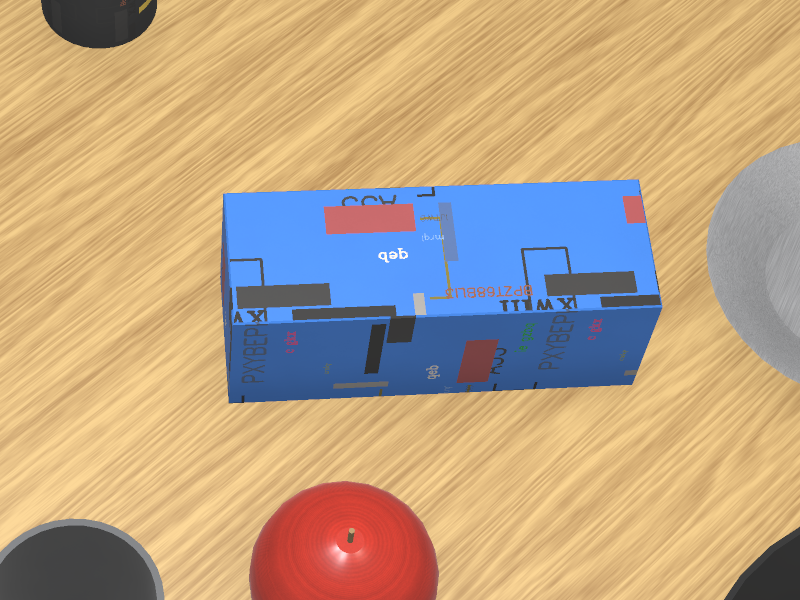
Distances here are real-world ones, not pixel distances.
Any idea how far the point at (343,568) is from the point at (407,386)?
The Euclidean distance from the point at (343,568) to the point at (407,386) measures 14.4 cm.

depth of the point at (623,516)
Along the camera's viewing axis, the point at (623,516) is 101.3 cm out.

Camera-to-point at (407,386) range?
The estimated depth of the point at (407,386) from the camera is 102.6 cm.

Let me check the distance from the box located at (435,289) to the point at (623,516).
From the box located at (435,289) to the point at (623,516) it is 14.5 cm.

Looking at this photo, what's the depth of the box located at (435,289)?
From the look of it, the box located at (435,289) is 97.6 cm from the camera.

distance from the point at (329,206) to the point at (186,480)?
A straight line from the point at (329,206) to the point at (186,480) would be 14.5 cm long.

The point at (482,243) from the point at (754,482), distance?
The segment joining the point at (482,243) and the point at (754,482) has a length of 17.9 cm.

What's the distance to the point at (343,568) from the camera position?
The range from the camera to the point at (343,568) is 90.4 cm.

